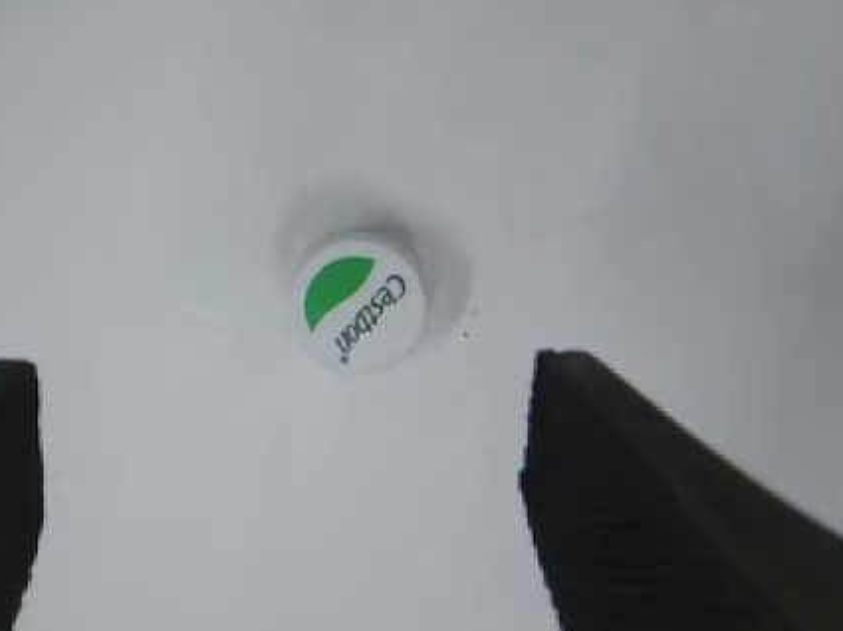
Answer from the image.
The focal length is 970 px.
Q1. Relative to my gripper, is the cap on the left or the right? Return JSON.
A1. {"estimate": "right"}

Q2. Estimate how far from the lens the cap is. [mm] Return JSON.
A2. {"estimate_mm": 206}

